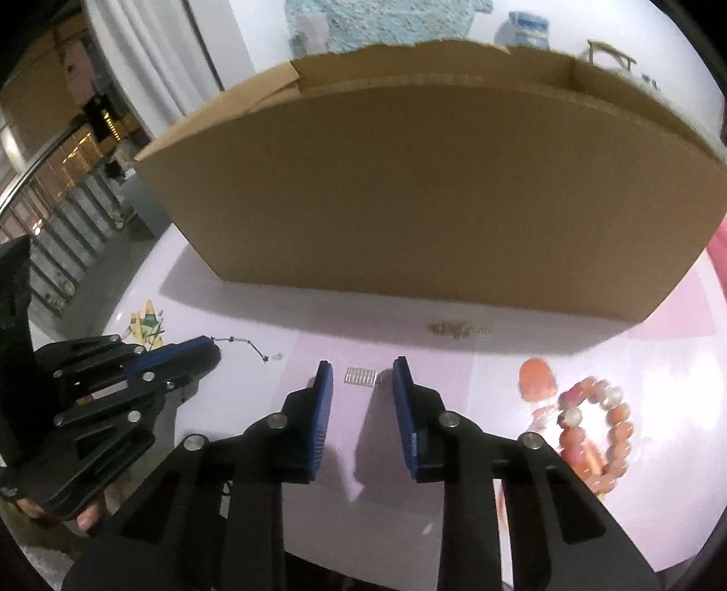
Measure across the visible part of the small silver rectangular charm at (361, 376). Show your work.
Physical size ≈ 1.7 cm
Opposite edges: (345, 375), (380, 379)
Size in the image = √((380 − 345)² + (379 − 375)²) = 35 px
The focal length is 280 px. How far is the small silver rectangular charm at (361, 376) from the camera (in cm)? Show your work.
Depth = focal length × physical size / size in the image = 280 × 1.7 / 35 = 13.6 cm
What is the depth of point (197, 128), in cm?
13.6
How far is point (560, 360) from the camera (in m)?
0.112
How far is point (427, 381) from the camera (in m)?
0.124
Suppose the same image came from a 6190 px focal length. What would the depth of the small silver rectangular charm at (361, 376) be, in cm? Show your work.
Depth = focal length × physical size / size in the image = 6190 × 1.7 / 35 = 300.7 cm
